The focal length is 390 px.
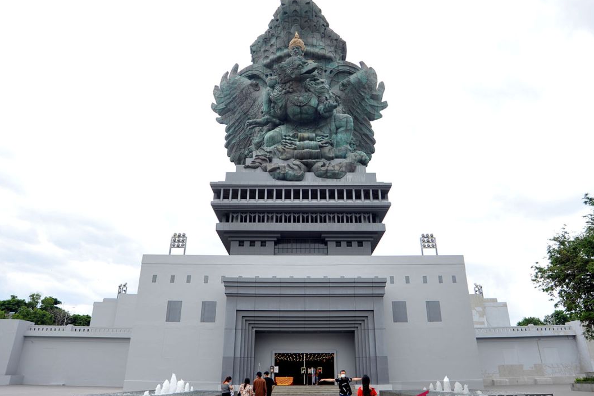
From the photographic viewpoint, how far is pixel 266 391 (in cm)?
1576

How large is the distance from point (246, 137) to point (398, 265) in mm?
33774

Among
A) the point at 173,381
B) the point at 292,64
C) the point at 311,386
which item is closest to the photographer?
the point at 173,381

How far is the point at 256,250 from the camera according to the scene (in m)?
48.3

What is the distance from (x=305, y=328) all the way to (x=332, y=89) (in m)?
40.7

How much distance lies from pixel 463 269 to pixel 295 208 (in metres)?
20.6

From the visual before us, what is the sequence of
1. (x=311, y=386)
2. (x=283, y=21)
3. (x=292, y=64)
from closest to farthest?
1. (x=311, y=386)
2. (x=292, y=64)
3. (x=283, y=21)

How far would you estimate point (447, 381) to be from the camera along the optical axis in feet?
70.1

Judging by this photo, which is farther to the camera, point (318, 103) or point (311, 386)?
point (318, 103)

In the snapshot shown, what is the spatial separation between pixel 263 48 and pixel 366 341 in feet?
170

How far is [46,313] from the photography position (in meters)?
75.2

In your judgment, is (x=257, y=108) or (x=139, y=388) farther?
(x=257, y=108)

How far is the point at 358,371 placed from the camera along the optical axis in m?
30.6

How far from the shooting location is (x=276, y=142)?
177 feet

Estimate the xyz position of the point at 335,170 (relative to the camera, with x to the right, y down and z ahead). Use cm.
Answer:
(502, -360, 5048)

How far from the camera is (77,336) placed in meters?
41.2

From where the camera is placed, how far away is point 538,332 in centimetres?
4135

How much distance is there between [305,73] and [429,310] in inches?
1377

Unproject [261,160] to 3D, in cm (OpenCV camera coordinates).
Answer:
(-477, -512, 5263)

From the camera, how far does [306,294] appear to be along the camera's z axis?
31.2m

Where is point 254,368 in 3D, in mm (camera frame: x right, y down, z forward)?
(-3530, 14020, 31823)

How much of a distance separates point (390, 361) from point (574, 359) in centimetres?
2340

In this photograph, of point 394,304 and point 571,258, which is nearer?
point 571,258
